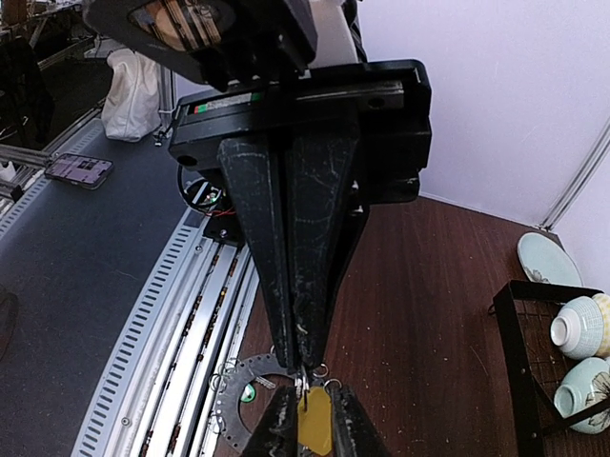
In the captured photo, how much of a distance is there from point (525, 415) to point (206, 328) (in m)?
0.449

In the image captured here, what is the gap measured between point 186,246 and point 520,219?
31.76 inches

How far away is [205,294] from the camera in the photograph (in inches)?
16.89

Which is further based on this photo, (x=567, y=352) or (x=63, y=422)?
(x=567, y=352)

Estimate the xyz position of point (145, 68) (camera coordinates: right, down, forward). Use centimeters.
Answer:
(-35.6, -34.3, 58.6)

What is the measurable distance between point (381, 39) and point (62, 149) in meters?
0.733

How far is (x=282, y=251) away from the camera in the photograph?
9.9 cm

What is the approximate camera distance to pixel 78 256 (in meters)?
0.421

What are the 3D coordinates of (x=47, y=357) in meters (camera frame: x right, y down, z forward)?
(-0.346, 0.175, 0.305)

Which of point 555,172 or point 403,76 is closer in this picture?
point 403,76

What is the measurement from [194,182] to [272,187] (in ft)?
1.727

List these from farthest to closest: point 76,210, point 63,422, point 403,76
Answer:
point 76,210 → point 63,422 → point 403,76

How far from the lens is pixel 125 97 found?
57.0 cm

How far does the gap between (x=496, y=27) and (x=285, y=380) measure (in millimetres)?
678

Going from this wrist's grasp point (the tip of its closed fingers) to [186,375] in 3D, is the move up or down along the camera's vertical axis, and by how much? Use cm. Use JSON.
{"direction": "down", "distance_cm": 12.8}

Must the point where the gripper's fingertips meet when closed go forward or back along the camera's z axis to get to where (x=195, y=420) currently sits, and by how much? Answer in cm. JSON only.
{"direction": "forward", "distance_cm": 22.0}

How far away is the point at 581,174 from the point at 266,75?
2.873 feet

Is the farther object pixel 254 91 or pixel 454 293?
pixel 454 293

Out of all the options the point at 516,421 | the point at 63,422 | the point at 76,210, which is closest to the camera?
the point at 63,422

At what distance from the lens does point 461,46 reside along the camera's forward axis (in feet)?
1.623

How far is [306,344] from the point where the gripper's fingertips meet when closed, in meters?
0.018

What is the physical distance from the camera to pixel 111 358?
33.4cm

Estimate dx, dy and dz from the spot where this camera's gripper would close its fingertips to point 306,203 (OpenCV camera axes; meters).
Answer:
(-0.002, -0.061, 0.004)

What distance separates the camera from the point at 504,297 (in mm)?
441

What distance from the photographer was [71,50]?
265.7cm

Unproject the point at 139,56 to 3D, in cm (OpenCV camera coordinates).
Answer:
(-37.9, -37.9, 58.9)

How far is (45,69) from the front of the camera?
244.6 centimetres
